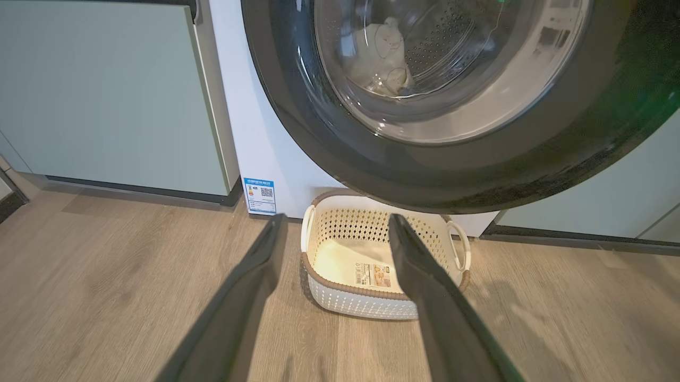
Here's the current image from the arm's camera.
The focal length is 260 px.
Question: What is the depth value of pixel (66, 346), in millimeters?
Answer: Pixel (66, 346) lies at roughly 437 mm from the camera.

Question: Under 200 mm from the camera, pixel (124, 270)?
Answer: no

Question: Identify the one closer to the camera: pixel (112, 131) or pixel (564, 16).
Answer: Looking at pixel (112, 131) and pixel (564, 16), the camera sits closer to pixel (564, 16).

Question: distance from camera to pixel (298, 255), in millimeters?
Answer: The z-distance from the camera to pixel (298, 255) is 602 mm.

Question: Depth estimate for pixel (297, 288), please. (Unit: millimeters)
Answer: In camera coordinates, pixel (297, 288) has a depth of 542 mm.

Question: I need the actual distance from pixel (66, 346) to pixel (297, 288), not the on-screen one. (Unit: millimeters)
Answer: Pixel (66, 346) and pixel (297, 288) are 426 mm apart.

